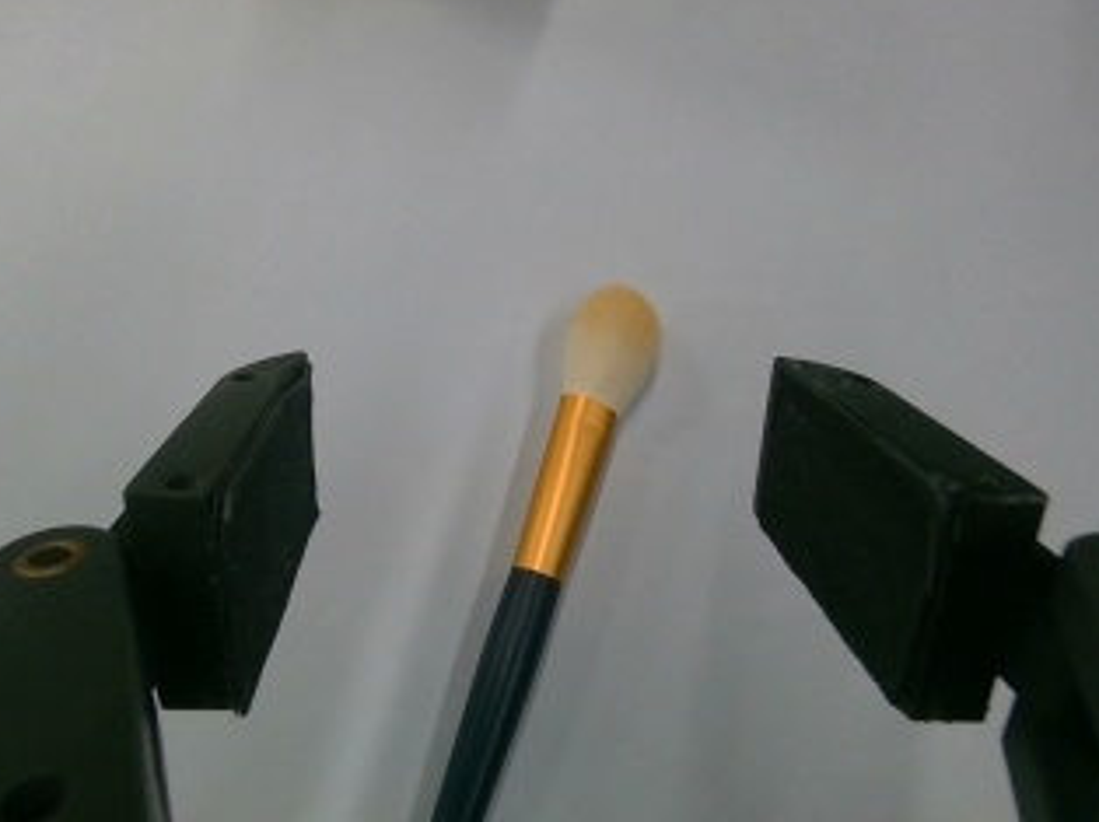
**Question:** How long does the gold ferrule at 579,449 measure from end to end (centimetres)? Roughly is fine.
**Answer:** 4 centimeters

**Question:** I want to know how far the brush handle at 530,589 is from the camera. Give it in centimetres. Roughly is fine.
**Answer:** 18 centimeters

